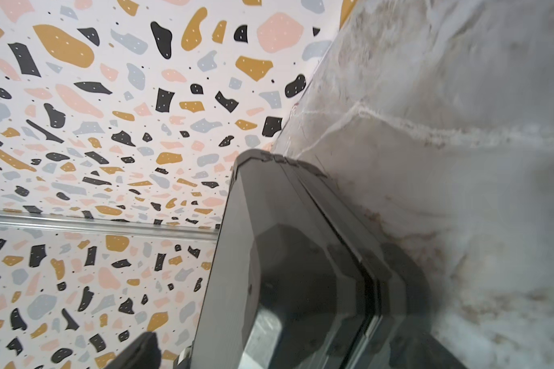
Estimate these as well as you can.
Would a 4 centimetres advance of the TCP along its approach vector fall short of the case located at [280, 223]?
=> Yes.
